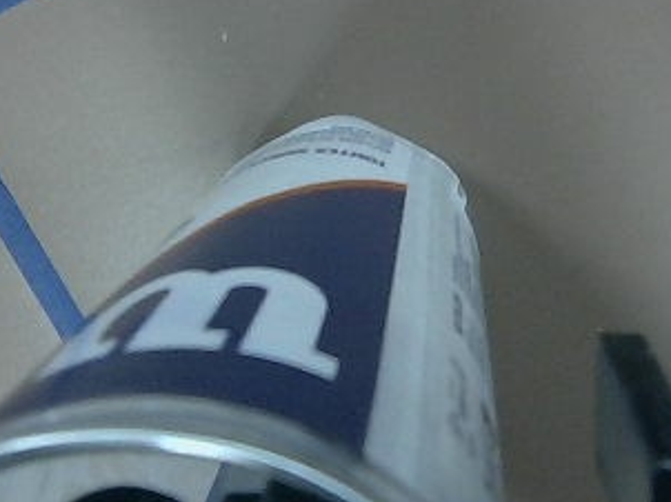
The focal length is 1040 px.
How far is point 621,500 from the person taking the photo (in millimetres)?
157

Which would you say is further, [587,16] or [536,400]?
[536,400]

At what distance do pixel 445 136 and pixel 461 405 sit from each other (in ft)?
0.522

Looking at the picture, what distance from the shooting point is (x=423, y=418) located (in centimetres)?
14.0

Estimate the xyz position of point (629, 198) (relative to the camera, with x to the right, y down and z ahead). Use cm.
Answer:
(8.7, -1.5, 30.2)

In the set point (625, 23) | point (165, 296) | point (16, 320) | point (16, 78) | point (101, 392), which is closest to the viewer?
point (101, 392)

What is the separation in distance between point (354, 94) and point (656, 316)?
11.3 centimetres

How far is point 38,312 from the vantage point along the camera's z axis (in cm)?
33.3

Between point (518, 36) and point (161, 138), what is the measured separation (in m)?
0.110

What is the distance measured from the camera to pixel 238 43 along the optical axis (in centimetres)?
30.2

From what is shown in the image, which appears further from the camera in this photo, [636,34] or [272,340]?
[636,34]

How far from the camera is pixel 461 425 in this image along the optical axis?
0.149m

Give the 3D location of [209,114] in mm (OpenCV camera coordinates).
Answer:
(-37, -40, 309)

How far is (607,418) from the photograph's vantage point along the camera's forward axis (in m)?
0.164

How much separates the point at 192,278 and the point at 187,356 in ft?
0.098

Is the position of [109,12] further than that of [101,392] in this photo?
Yes

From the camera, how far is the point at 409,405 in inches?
5.52

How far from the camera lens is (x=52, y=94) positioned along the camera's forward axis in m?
0.313

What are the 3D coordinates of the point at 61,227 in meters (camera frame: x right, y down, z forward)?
(-0.083, -0.008, 0.325)

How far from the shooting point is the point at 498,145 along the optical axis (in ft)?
0.991

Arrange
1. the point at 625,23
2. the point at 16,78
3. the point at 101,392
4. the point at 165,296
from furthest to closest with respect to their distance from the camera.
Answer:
the point at 16,78 → the point at 625,23 → the point at 165,296 → the point at 101,392

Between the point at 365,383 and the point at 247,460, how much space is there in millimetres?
26

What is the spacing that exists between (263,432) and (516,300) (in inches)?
7.98
